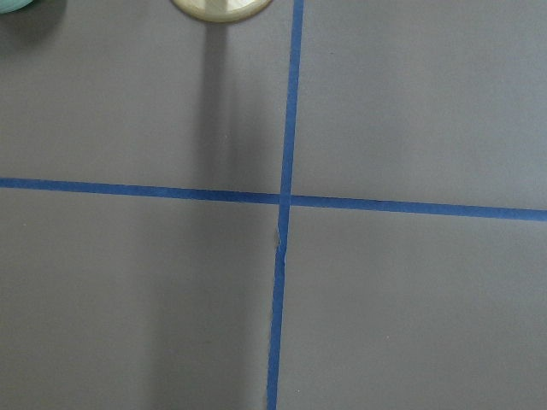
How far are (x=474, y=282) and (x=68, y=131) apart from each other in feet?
1.37

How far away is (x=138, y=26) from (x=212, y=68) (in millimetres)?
89

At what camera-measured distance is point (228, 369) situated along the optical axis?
0.37 meters

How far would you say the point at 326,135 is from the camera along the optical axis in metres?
0.38

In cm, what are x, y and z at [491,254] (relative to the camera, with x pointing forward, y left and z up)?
(36.6, -20.1, -4.8)

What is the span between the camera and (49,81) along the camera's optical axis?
39.8cm

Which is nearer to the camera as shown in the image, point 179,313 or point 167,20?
point 179,313

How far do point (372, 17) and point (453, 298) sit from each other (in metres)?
0.28

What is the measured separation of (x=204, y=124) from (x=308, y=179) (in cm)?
11.5

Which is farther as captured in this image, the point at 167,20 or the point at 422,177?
the point at 167,20

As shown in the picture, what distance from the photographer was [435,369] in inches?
14.13

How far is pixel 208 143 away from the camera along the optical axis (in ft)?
1.27

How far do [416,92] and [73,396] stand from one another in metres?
0.44

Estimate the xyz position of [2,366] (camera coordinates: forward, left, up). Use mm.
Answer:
(374, 260, -156)

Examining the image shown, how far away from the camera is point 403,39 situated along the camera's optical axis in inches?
15.23

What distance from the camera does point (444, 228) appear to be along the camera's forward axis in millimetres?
369

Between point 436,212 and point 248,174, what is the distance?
0.18 meters

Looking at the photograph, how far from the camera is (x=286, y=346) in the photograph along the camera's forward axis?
36.6 cm

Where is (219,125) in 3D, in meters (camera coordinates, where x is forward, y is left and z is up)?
(0.387, 0.054, 0.076)

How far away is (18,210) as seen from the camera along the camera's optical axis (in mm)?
387
